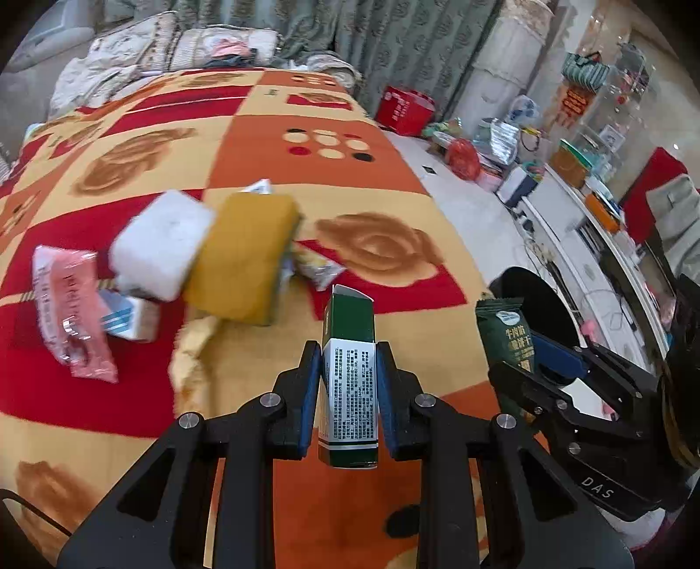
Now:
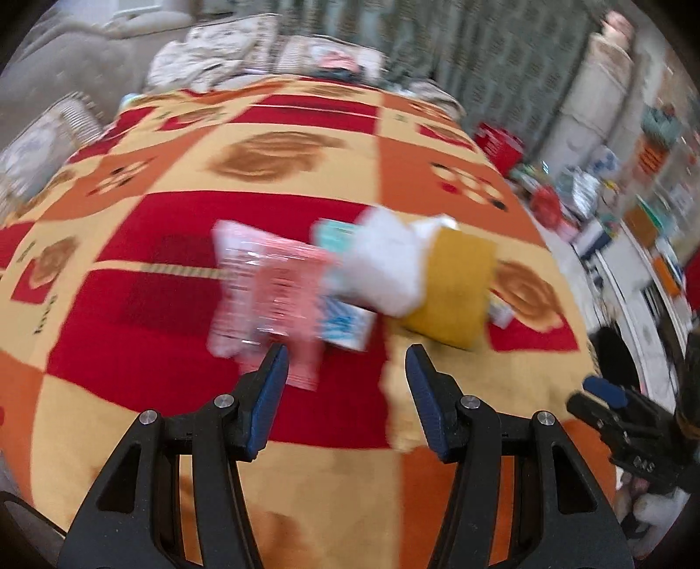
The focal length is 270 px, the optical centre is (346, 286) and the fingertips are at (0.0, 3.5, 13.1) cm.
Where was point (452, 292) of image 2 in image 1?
[229, 262]
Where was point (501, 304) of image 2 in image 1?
[326, 264]
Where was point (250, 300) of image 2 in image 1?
[52, 309]
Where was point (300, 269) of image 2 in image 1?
[82, 273]
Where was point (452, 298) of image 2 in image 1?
[229, 269]
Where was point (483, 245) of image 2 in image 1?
[277, 202]
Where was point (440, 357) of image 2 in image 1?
[241, 336]
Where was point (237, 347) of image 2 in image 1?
[64, 351]
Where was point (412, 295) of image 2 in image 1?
[174, 275]
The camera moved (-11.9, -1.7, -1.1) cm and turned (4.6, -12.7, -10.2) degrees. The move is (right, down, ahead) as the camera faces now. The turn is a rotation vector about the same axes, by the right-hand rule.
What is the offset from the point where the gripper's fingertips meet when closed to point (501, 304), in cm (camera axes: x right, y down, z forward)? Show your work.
In image 1: (326, 264)
Lens distortion: too large to triangulate
Depth by eye ≈ 23.3 cm
Right of the camera ≈ 15.1 cm
Down from the camera ≈ 1.8 cm
From the fingertips = (right, down, depth) - fingertips = (15.1, 1.8, 23.3) - (0.0, 3.5, 13.1) = (15.1, -1.7, 10.2) cm
Between the fingers? no
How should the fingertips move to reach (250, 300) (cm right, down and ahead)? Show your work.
In image 1: (52, 309)
Lens distortion: too large to triangulate
Depth by eye ≈ 15.6 cm
Right of the camera ≈ -5.8 cm
Down from the camera ≈ 0.9 cm
From the fingertips = (right, down, depth) - fingertips = (-5.8, 0.9, 15.6) - (0.0, 3.5, 13.1) = (-5.8, -2.6, 2.5) cm
Between the fingers? no
